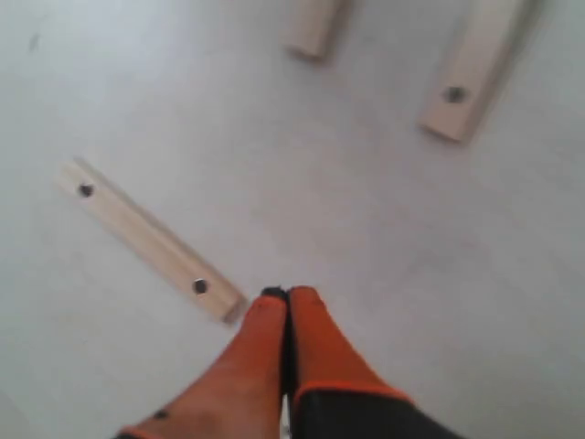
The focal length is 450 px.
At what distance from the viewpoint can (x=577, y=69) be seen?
0.196 m

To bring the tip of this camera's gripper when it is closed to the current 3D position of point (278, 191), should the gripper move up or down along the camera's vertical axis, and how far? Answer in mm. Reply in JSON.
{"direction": "up", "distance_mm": 37}

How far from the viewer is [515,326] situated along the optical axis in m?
0.203

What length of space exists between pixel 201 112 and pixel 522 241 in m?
0.162

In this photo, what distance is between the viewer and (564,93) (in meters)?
0.197

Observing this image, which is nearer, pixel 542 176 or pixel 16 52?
pixel 542 176

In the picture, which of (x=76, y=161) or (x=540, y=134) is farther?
(x=76, y=161)

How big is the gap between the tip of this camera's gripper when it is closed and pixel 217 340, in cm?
11.9

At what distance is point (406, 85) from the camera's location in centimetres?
20.8

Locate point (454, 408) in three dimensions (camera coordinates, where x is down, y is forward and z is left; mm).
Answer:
(95, 209, -75)

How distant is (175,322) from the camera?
23.0 cm

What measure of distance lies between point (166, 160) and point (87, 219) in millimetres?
53

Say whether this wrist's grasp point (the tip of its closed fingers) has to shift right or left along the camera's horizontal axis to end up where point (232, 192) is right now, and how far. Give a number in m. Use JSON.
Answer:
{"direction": "left", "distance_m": 0.029}

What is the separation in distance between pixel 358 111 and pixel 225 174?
0.072 meters

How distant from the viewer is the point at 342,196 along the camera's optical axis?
21.5 centimetres

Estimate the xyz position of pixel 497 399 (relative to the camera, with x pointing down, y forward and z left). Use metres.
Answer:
(0.089, 0.205, -0.093)

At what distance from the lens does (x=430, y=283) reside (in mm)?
209

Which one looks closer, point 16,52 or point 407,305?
point 407,305

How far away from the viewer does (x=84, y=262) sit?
237mm

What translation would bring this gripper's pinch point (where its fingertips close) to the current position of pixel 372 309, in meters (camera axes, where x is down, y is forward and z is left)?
(0.019, 0.094, -0.039)

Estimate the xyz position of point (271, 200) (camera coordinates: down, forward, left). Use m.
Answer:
(0.000, 0.220, 0.010)

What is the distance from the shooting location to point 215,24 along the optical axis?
0.222 m

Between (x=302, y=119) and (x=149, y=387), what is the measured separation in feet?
0.516

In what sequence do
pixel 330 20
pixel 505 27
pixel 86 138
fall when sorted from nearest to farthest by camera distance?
pixel 505 27 → pixel 330 20 → pixel 86 138

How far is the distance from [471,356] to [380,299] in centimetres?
4.7

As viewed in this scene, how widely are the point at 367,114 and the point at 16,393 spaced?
0.238 m

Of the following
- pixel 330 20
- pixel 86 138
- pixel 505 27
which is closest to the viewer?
pixel 505 27
